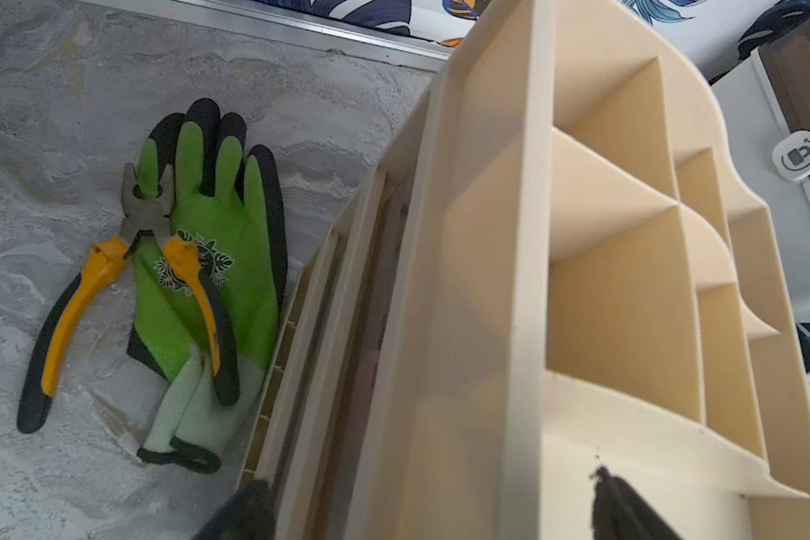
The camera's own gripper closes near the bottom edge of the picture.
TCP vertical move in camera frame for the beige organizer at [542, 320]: up
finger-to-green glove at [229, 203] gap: 0.29 m
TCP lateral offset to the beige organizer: right by 0.02 m
